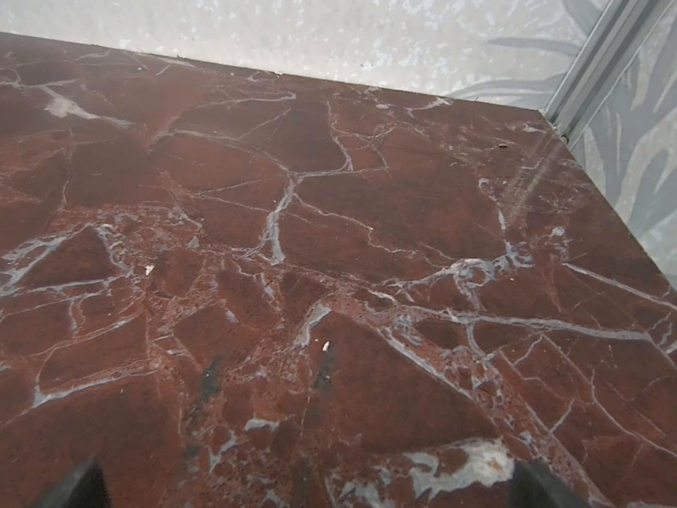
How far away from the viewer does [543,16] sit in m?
0.42

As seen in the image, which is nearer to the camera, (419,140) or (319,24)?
(419,140)

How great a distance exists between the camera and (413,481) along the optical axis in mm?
178

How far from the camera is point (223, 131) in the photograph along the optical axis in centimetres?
30.7

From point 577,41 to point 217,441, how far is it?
48.9 centimetres

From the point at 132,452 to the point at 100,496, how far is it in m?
0.08

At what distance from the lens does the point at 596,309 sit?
271 mm

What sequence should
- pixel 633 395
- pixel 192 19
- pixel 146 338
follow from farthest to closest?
pixel 192 19 → pixel 633 395 → pixel 146 338

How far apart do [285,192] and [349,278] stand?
7.7 centimetres

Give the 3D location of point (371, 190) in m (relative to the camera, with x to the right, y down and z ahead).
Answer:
(0.022, -0.043, 0.300)

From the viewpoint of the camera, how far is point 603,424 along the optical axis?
0.716 feet

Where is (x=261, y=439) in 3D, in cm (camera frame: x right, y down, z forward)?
(-3.4, 7.3, 17.3)

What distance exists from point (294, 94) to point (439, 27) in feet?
0.56

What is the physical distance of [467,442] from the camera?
0.20 m

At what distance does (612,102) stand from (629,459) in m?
0.36

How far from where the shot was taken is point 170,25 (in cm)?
38.4

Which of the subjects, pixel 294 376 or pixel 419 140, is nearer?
pixel 294 376

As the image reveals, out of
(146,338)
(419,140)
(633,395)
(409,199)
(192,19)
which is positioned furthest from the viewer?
(192,19)

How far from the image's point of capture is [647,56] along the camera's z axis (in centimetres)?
41.1

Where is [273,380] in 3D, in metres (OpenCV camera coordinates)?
(-0.032, 0.055, 0.191)

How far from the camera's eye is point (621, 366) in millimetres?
246

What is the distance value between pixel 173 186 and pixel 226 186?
0.03m

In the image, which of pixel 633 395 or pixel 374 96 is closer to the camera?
pixel 633 395
